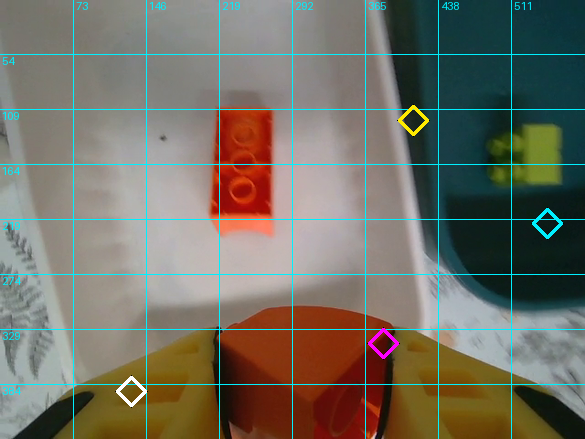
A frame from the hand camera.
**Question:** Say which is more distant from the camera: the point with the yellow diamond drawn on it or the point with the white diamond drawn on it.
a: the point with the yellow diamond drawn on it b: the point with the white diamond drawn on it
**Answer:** a

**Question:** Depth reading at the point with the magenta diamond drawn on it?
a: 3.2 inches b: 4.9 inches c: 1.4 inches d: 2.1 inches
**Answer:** a

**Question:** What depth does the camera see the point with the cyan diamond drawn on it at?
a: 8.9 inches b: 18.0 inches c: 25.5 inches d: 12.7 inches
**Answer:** a

